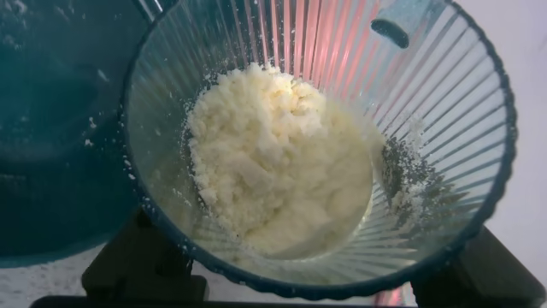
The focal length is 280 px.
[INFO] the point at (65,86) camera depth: 18.1 centimeters
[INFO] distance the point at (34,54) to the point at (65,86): 2.3 centimeters
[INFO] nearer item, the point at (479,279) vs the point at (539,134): The point at (479,279)
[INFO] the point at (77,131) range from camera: 18.8 centimeters
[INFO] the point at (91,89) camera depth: 19.2 centimeters
